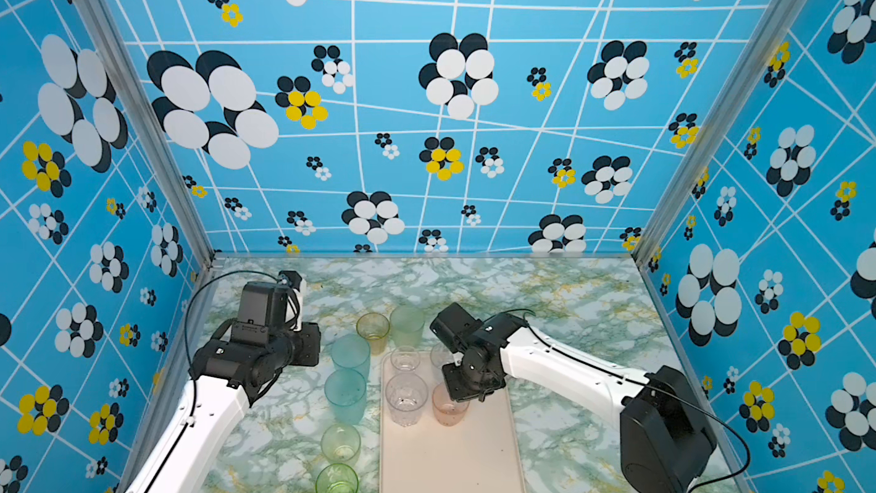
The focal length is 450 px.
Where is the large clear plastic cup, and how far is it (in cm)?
(405, 396), 95.0 cm
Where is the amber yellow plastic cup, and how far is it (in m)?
(374, 327), 1.034 m
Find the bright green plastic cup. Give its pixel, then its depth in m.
(336, 485), 0.853 m
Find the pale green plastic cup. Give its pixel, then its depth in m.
(339, 443), 0.897 m
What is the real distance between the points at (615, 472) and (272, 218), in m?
0.968
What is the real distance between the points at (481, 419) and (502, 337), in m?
0.362
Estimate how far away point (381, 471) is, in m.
0.856
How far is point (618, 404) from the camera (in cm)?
49.6
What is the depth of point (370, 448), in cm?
89.9
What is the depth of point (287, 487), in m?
0.853
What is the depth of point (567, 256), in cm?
124.8
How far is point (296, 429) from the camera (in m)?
0.924
